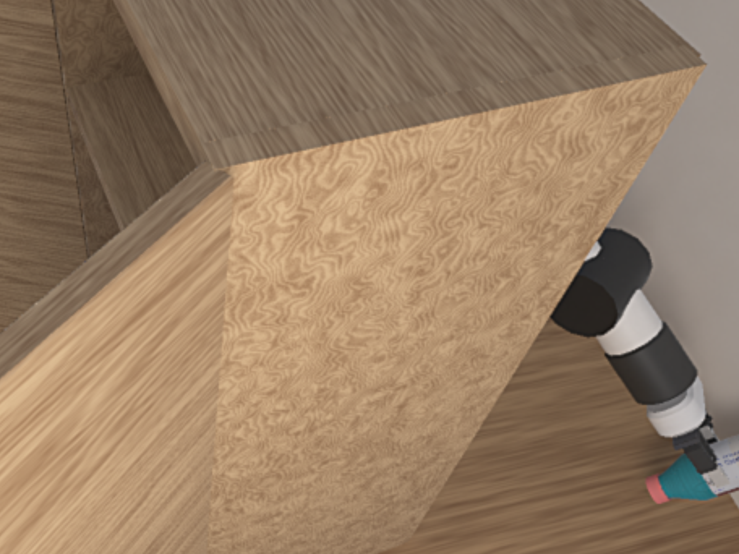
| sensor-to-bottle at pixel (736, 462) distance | 32.9 in |
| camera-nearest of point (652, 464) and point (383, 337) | point (383, 337) |
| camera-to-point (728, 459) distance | 33.1 in |
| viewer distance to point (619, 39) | 15.7 in |
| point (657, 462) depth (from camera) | 37.9 in |
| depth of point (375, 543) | 30.8 in |
